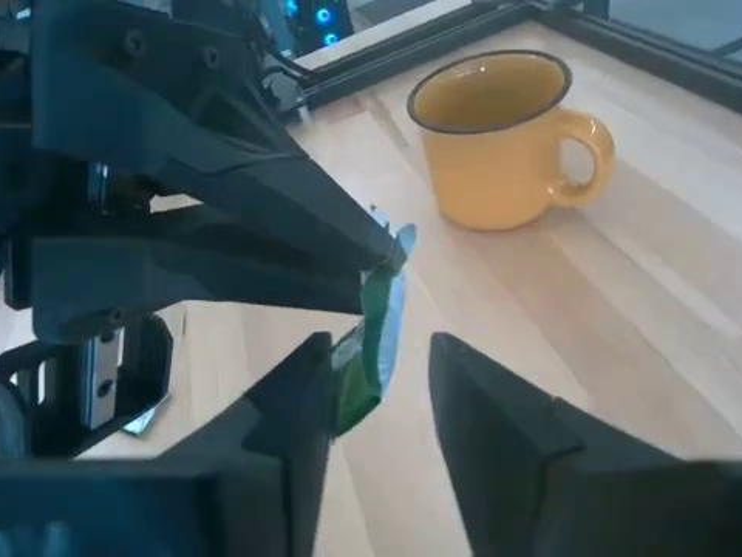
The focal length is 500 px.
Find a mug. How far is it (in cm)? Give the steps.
Position in the image: (469, 110)
Opposite edges: (485, 53), (539, 214)
Size in the image = √((539 − 485)² + (214 − 53)²) = 170 px
Actual size ≈ 12.9 cm
Distance = focal length × actual size / size in the image = 500 × 12.9 / 170 = 37.9 cm
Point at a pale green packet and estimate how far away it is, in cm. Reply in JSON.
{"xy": [365, 350], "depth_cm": 10.5}
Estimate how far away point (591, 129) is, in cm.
32.0
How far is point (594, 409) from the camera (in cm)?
26.9
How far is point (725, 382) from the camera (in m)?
0.26
